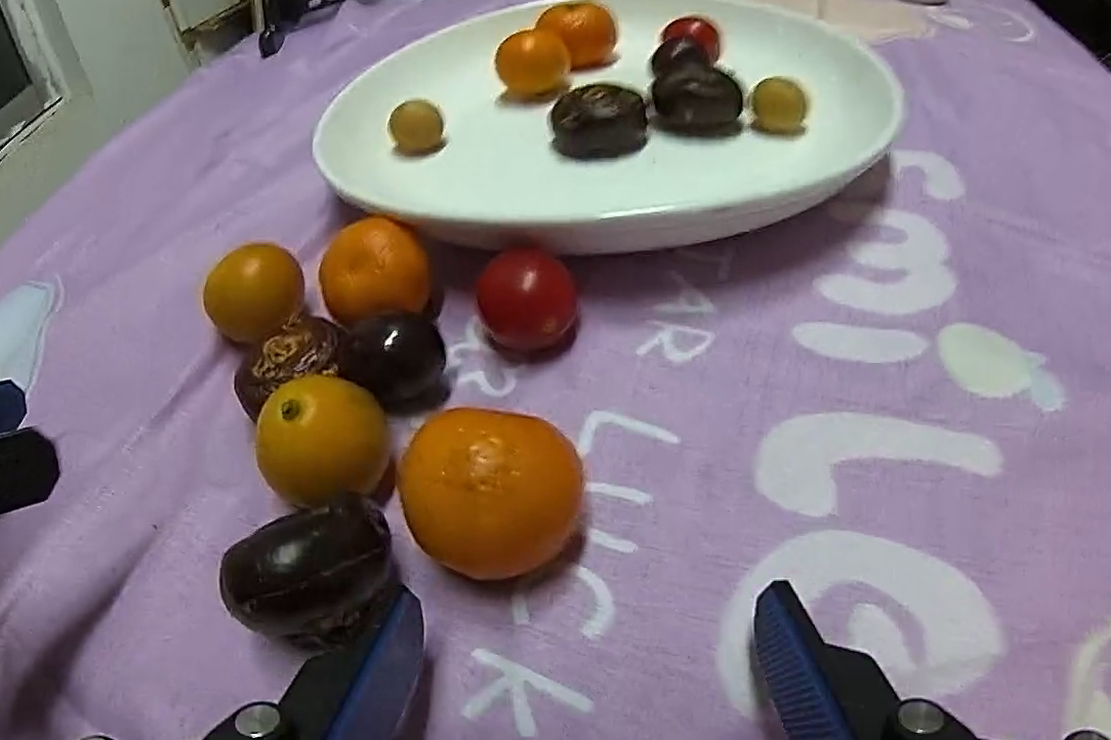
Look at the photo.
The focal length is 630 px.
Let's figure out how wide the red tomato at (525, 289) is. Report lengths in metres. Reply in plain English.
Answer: The red tomato at (525, 289) has a width of 0.028 m.
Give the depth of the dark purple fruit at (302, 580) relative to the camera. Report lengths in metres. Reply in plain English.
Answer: The dark purple fruit at (302, 580) sits 0.114 m from the camera.
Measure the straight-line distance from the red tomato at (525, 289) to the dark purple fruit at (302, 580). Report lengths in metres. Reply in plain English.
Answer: From the red tomato at (525, 289) to the dark purple fruit at (302, 580) it is 0.098 m.
